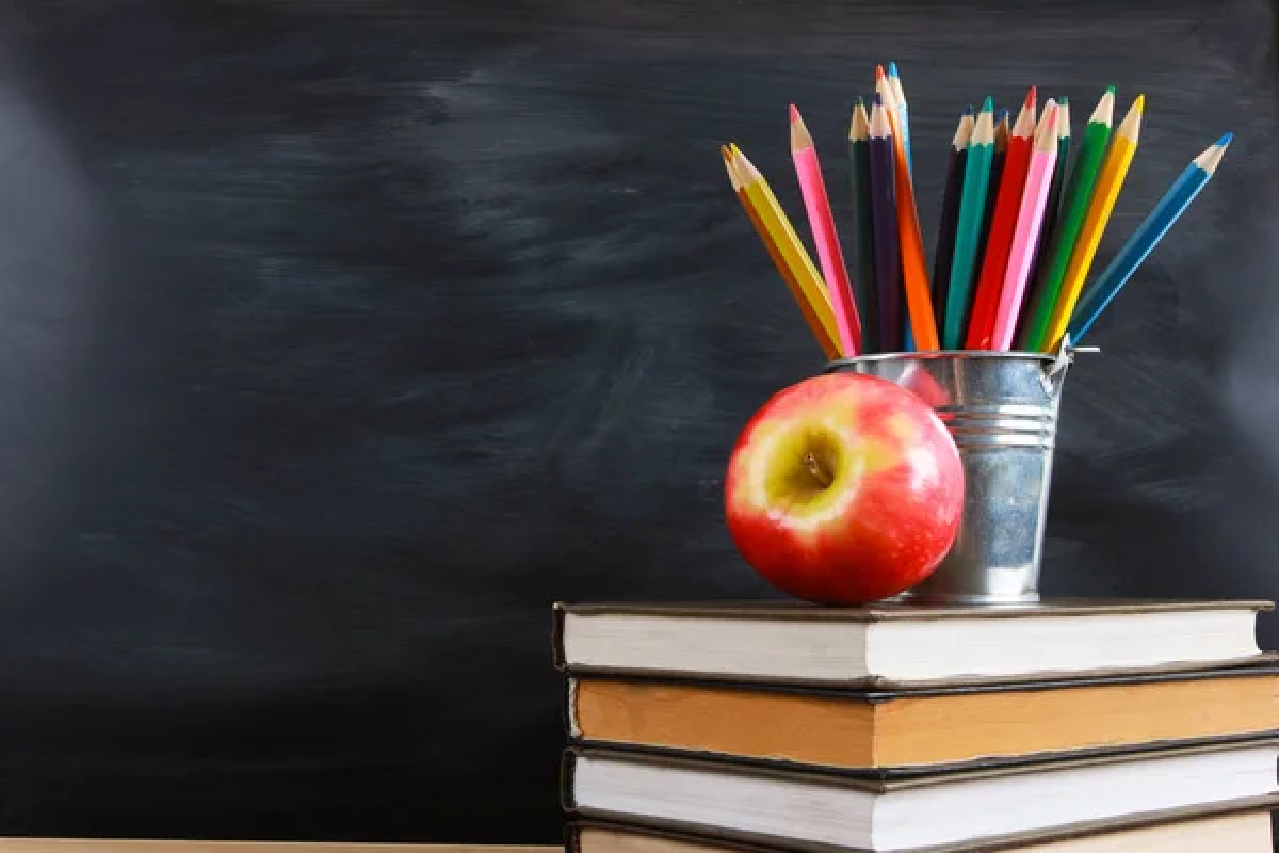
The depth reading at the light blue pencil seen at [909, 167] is 69.9 cm.
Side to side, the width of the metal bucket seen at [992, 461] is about 7.9 cm.
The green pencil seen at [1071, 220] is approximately 0.7 cm in width.
